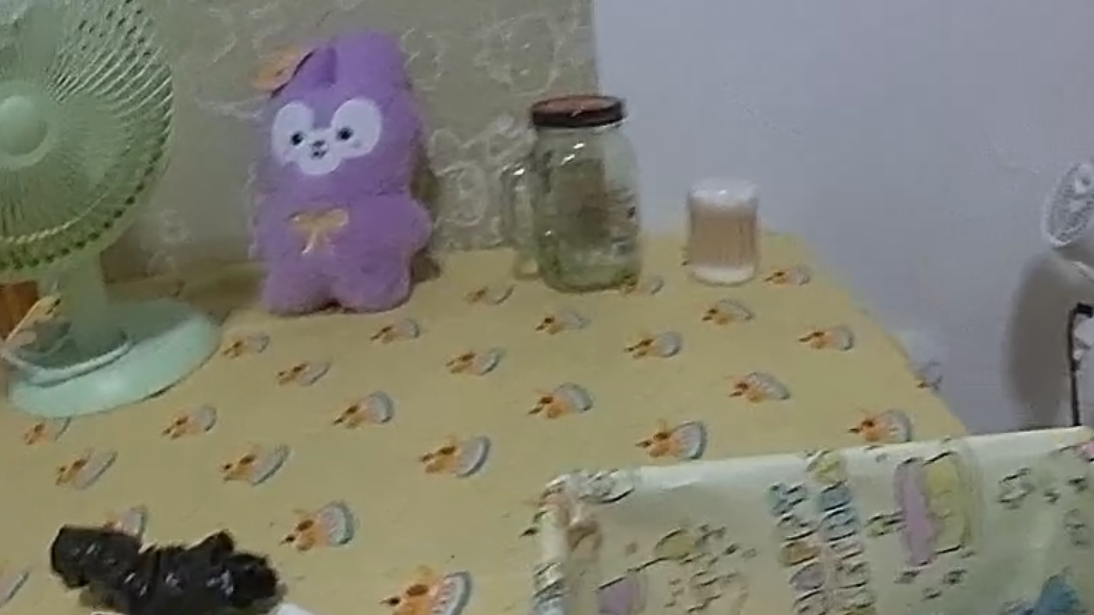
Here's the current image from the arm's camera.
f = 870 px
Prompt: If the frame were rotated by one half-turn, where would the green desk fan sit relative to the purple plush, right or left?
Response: Right

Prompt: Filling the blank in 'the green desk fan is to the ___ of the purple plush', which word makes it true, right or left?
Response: Left

